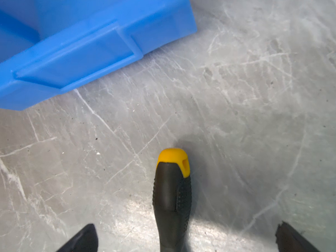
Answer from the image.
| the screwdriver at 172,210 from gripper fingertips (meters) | 0.026 |
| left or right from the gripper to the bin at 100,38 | left |
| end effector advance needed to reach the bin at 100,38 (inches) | 2.2 |
